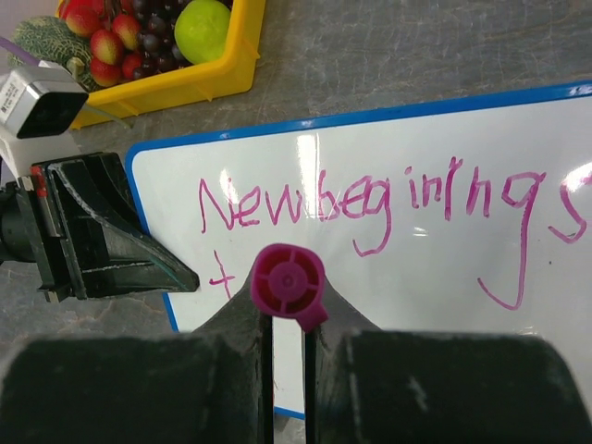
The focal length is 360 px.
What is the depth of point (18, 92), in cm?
21.6
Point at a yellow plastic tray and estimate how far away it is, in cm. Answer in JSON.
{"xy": [227, 76], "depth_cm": 38.4}
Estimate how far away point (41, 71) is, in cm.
22.6
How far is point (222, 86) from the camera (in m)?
0.403
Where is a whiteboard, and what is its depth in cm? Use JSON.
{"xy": [442, 212], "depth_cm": 17.4}
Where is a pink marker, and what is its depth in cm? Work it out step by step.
Pixel: (289, 272)
Edge pixels: (289, 245), (289, 318)
Span in the image = 318 - 245 = 73 px
Physical span ~ 1.6 cm
Distance from the camera = focal length * physical span / span in the image = 360 * 1.6 / 73 = 7.9 cm
